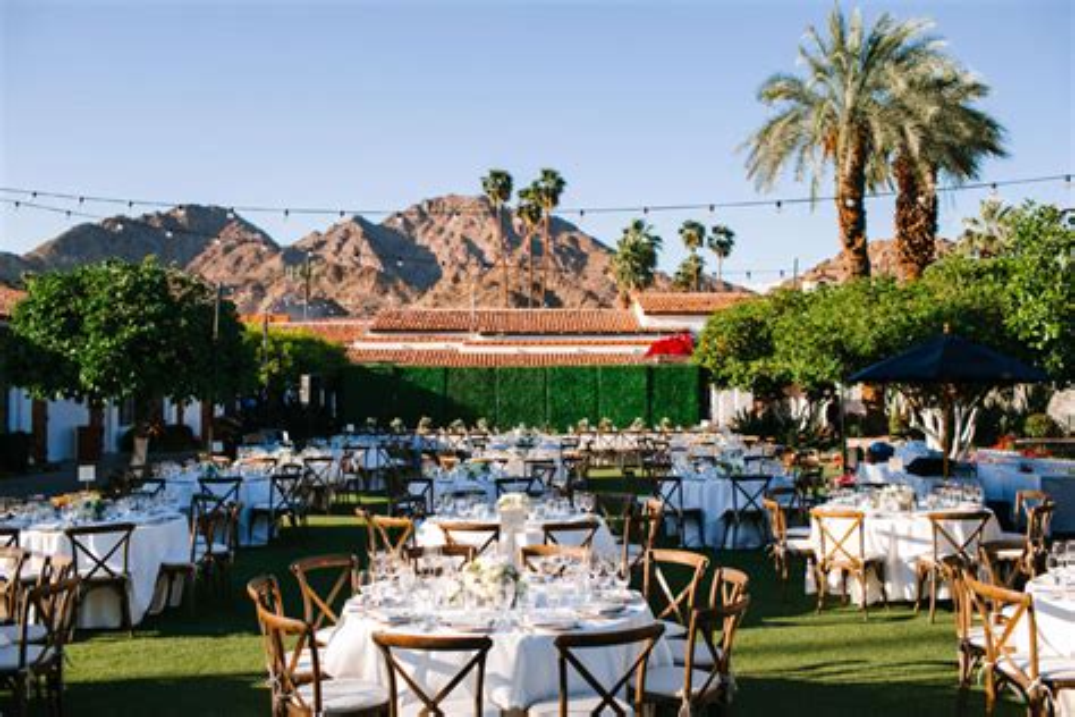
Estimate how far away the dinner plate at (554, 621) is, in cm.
550.4
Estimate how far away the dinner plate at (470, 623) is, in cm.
548.8
